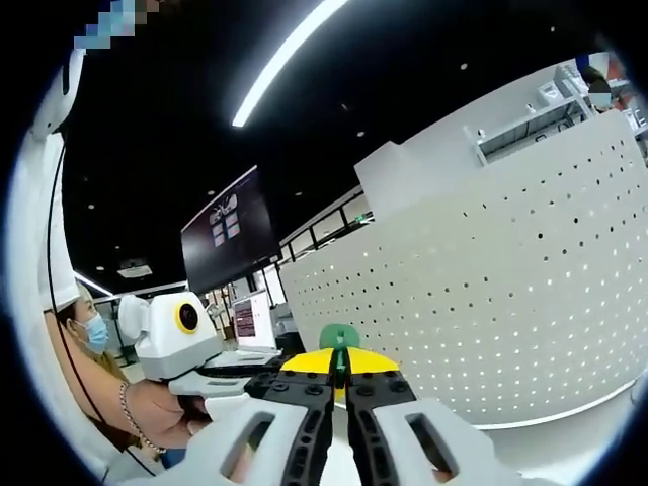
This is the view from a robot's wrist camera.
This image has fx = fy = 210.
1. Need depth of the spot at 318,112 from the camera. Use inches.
86.8 in.
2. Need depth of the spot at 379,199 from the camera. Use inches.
115.1 in.
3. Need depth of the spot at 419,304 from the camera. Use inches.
10.4 in.
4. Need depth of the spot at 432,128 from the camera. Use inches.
91.7 in.
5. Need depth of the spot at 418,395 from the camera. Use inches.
10.7 in.
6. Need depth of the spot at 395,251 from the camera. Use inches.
11.0 in.
